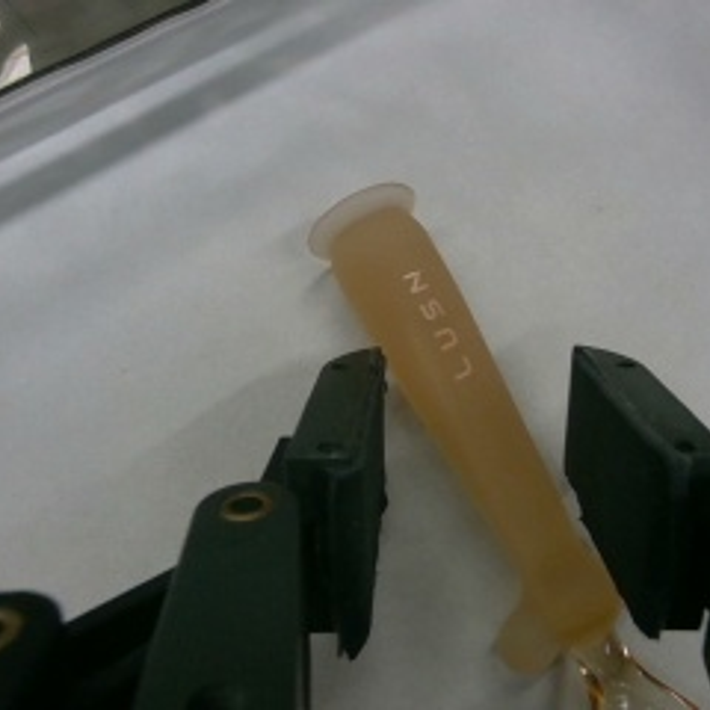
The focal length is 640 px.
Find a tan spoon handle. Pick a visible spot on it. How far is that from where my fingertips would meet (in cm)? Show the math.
Where the fingertips would meet: at (480, 398), depth: about 11.4 cm
Tan spoon handle: at (460, 400), depth: about 10.3 cm
Forward = object depth - fingertip depth = 10.3 - 11.4 = -1.1 cm
Right of the fingertips: about -0.4 cm
Down from the fingertips: about 0.0 cm
Total distance = sqrt(forward^2 + right^2 + down^2) = sqrt((-1.1)^2 + (-0.4)^2 + 0.0^2) = 1.2 cm
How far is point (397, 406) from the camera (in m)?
0.112
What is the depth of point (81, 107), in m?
0.129
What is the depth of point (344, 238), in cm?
11.0
